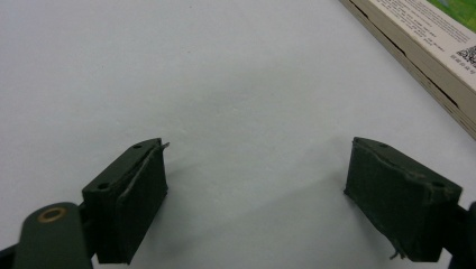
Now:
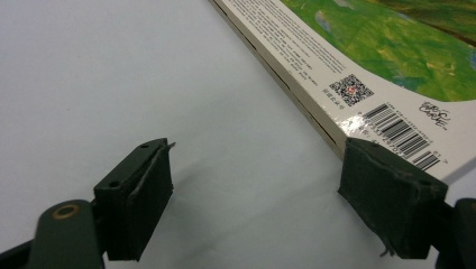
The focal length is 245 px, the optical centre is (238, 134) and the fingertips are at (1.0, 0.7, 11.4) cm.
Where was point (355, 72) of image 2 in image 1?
out of view
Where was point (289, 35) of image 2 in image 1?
[407, 5]
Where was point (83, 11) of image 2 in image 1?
out of view
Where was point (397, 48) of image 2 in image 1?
out of view
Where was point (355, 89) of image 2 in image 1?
out of view
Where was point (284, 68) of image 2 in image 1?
[407, 34]
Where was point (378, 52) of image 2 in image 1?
out of view
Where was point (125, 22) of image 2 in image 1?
out of view
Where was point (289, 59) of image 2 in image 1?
[411, 27]
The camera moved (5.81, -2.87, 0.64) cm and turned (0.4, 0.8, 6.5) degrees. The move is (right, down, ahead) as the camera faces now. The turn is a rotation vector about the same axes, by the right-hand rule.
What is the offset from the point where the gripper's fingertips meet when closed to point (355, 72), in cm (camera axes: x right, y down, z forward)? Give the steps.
Match in image 1: out of view, so can't triangulate
Depth by eye ≈ 12.0 cm
Right of the camera = (x - centre x) · depth / focal length = (355 - 238) · 12.0 / 245 = 5.7 cm
Down from the camera = (y - centre y) · depth / focal length = (72 - 134) · 12.0 / 245 = -3.0 cm
From the fingertips = (right, down, depth) - fingertips = (5.7, -3.0, 12.0) - (1.0, 0.7, 11.4) = (4.7, -3.7, 0.6) cm
Between the fingers? no
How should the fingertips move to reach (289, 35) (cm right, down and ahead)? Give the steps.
Match in image 1: (407, 5)
Lens distortion: small
Corrected for the turn = (407, 5) rotated by (-0.4, -0.8, -6.5) degrees = (386, -10)
Shift in x = 386 - 289 = 97 px
Pixels from centre = 386 - 238 = 148 px
Depth = (focal length · move right - pixels from centre · move ahead) / shift = (245 · 5.81 - 148 · 0.64) / 97 = (1423.45 - 94.72) / 97 = 1328.73 / 97 = 13.7 cm
Right of the camera = (x - centre x) · depth / focal length = (289 - 238) · 13.7 / 245 = 2.9 cm
Down from the camera = (y - centre y) · depth / focal length = (35 - 134) · 13.7 / 245 = -5.5 cm
From the fingertips = (right, down, depth) - fingertips = (2.9, -5.5, 13.7) - (1.0, 0.7, 11.4) = (1.9, -6.2, 2.3) cm
Between the fingers? no
